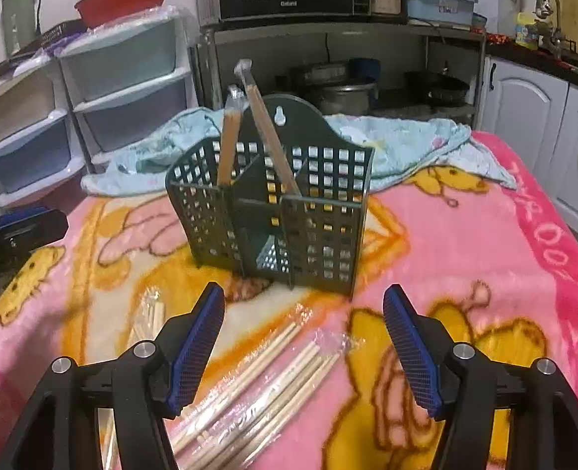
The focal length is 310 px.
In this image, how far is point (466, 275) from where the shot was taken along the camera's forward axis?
271 mm

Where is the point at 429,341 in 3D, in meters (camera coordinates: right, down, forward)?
(0.041, 0.032, 0.080)

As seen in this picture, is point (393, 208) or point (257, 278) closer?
point (257, 278)

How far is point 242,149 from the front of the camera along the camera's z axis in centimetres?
29.9

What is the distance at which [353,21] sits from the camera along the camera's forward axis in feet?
2.401

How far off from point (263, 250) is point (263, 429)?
172mm

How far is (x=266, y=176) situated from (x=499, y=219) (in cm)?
30.7

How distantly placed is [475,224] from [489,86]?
1.177m

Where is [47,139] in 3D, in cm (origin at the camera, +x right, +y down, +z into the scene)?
(-67.7, -24.8, 62.0)

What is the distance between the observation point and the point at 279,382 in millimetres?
220

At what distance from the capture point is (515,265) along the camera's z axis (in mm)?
276

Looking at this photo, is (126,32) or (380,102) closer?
(126,32)

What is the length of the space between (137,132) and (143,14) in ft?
1.077

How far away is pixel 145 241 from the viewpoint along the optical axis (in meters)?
0.367

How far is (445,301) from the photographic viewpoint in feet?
0.836

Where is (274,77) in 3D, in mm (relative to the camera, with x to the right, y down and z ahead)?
(-57, -576, 1014)

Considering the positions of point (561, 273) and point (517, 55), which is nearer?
point (561, 273)

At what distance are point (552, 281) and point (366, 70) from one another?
102.2 centimetres

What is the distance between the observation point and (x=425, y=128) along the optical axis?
55.7 cm

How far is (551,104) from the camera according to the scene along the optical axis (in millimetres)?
793

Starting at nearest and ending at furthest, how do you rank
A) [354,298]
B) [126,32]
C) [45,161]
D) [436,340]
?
1. [436,340]
2. [354,298]
3. [126,32]
4. [45,161]

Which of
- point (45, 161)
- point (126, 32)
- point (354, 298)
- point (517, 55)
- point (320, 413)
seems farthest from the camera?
point (517, 55)

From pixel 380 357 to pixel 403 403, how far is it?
0.046 meters
